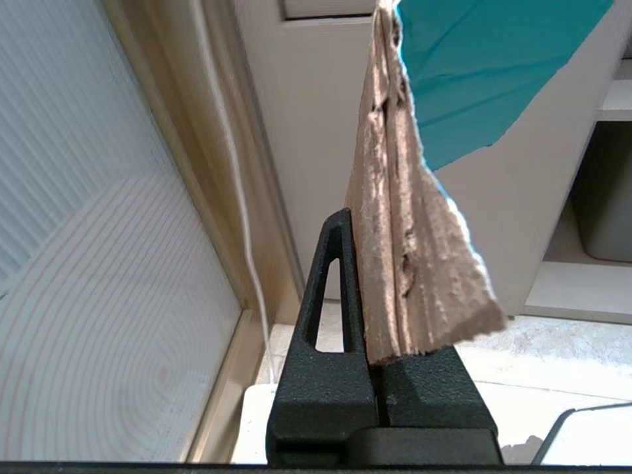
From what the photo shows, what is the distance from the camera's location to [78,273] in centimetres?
39.6

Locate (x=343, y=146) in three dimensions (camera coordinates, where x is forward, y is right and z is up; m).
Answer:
(0.590, 0.037, 0.123)

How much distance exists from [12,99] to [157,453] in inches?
17.53

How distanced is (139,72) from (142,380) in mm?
346

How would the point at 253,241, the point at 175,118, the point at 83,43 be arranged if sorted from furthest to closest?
the point at 253,241, the point at 175,118, the point at 83,43

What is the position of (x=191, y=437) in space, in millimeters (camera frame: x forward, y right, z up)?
(644, -186, -300)

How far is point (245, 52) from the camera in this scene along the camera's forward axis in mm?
513

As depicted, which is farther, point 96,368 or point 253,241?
point 253,241

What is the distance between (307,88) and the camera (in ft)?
1.747

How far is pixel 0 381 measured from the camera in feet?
1.082

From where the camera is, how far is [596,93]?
1.549 feet

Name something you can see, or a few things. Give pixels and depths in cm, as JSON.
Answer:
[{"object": "built-in trash bin", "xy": [305, 131], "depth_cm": 58.3}]

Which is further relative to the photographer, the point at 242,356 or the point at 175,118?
the point at 242,356

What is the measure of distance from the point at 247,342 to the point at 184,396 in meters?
0.191

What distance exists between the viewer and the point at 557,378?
0.741 m

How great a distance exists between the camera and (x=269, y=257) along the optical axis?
73.3 centimetres

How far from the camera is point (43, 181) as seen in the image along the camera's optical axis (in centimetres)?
35.2

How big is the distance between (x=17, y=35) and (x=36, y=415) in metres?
0.302
